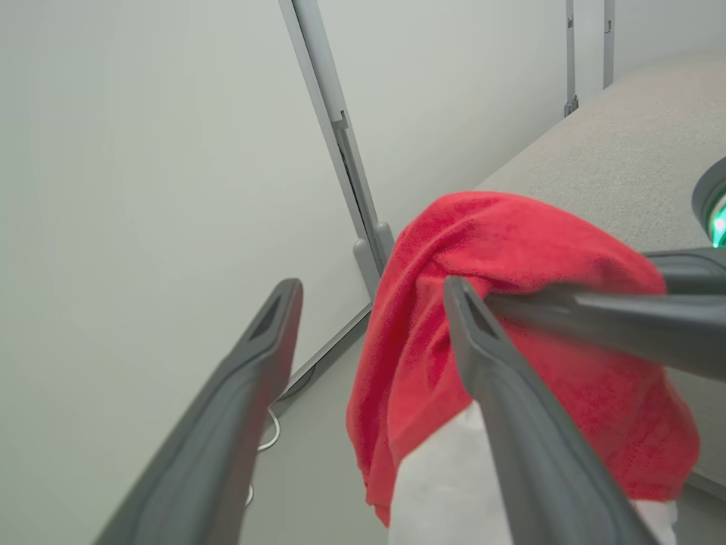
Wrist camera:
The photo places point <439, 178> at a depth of 37.8 inches.
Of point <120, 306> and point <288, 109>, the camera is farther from point <288, 109>.
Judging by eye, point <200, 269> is 23.8 inches from the camera.
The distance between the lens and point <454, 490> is 4.0 inches.
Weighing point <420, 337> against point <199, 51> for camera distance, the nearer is point <420, 337>.
